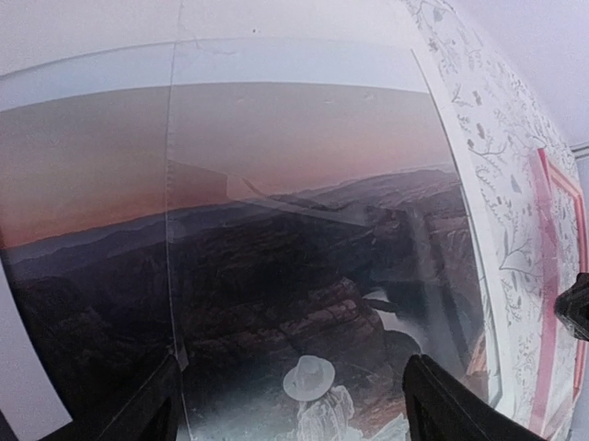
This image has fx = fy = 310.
[request] From the camera's point of view, which is nearer: the spot at pixel <240, 340> or the spot at pixel <386, 90>?
[reply] the spot at pixel <240, 340>
[request] please estimate depth for the spot at pixel <533, 168>
A rough figure will do.
[reply] 312 millimeters
[request] Estimate the distance between the camera and the spot at pixel <395, 233>. A rough figure will do.
[reply] 158 millimeters
[request] I want to know how far the spot at pixel <183, 12> is from the camera. A rough figure will do.
[reply] 119 millimeters
[request] The spot at pixel <533, 168> from the spot at pixel <449, 353>, distance? A rough figure will do.
[reply] 289 millimeters
[request] Tell me how far into the scene the spot at pixel <449, 353> sits, measured from the camera. A rough figure will do.
[reply] 171 millimeters
